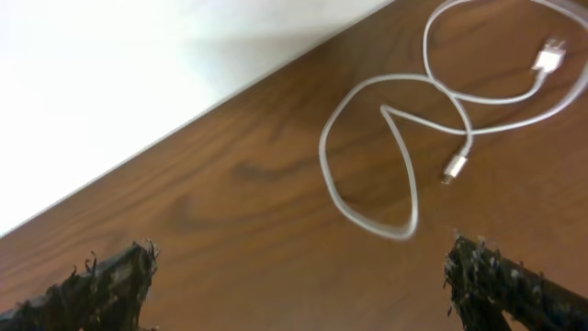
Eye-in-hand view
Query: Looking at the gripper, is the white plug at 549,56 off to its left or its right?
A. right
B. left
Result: A
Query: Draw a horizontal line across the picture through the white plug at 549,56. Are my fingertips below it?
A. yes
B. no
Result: A
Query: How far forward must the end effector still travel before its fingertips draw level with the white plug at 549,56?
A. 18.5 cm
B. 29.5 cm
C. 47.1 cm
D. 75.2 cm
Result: A
